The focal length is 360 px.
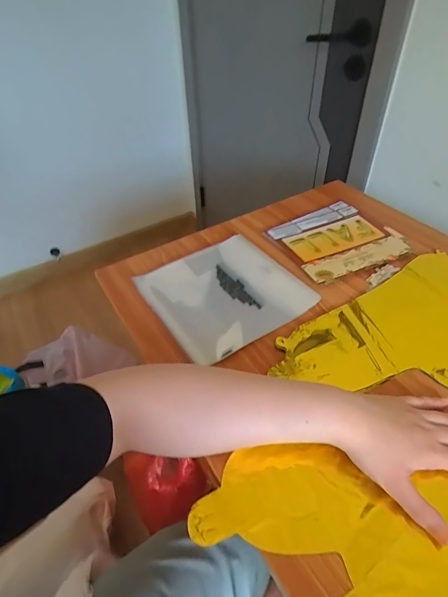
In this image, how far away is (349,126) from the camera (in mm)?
910

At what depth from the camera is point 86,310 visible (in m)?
1.70

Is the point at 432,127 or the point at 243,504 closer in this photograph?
the point at 243,504

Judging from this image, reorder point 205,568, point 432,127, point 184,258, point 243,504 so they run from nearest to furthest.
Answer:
point 243,504
point 205,568
point 184,258
point 432,127

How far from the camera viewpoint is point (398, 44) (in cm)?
72.4

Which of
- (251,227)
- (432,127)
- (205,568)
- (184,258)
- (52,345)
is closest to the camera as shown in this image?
(205,568)

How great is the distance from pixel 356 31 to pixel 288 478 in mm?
897

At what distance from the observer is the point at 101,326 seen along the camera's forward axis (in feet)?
5.63

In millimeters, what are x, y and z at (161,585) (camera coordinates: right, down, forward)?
(-80, 363, 458)

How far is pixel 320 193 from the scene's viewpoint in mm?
764

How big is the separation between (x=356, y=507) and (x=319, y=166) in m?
0.94

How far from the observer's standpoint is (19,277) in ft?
5.46

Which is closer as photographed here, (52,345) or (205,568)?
(205,568)

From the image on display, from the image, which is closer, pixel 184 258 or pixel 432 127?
pixel 184 258

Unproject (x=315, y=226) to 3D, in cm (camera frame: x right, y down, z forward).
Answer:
(16.5, -13.0, 65.4)

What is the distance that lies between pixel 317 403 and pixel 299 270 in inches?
10.20

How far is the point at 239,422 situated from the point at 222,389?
3.5cm

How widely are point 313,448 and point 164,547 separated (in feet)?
0.92

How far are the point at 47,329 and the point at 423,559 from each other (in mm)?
1716

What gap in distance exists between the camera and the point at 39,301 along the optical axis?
65.34 inches

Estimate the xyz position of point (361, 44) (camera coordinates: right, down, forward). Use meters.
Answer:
(0.307, -0.568, 0.808)

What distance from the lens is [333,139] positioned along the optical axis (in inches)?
38.28

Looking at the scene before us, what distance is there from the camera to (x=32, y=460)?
0.31m
